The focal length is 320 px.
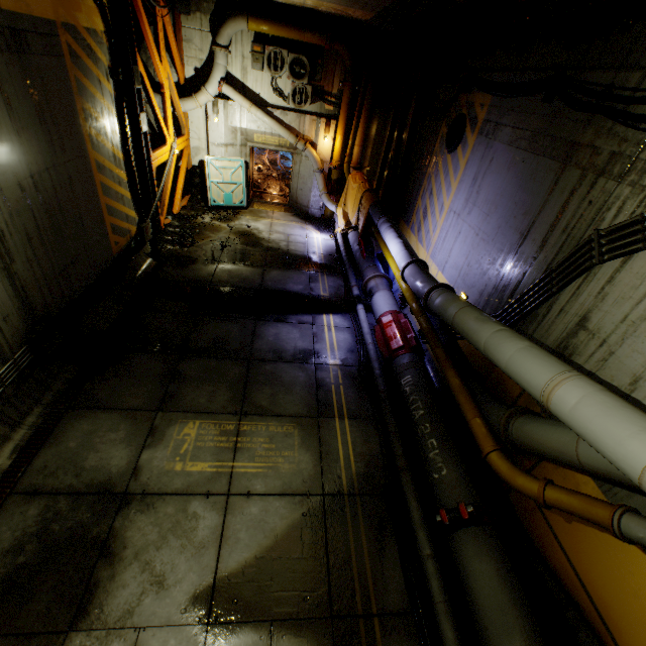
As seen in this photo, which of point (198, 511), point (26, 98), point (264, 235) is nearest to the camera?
point (198, 511)

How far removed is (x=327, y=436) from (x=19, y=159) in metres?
6.81

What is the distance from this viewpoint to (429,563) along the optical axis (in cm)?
445

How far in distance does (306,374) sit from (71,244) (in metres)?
5.47

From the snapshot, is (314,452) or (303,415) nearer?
(314,452)

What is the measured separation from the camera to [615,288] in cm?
390

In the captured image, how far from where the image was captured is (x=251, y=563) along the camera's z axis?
14.3ft

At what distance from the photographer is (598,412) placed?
2812mm

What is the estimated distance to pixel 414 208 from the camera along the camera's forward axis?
10.1 metres

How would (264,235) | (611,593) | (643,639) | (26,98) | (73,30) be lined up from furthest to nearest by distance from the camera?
(264,235), (73,30), (26,98), (611,593), (643,639)

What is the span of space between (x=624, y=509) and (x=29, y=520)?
6.97 meters

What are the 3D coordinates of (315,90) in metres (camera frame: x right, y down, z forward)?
(-0.30, -9.31, 12.93)

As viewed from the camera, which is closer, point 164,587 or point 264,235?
point 164,587

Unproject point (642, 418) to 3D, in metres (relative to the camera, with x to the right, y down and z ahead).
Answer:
(2.58, 0.77, 2.61)

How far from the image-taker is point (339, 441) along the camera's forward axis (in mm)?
6070

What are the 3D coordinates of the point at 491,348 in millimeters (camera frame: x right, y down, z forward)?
(2177, 333, 4184)

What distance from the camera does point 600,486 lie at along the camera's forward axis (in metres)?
3.88

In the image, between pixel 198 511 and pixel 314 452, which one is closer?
pixel 198 511

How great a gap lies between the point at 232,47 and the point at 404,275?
11.5 meters

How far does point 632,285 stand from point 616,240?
1.92 ft

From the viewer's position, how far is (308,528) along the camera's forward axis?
190 inches

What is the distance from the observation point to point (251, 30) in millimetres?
11430

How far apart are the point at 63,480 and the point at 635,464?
678 centimetres
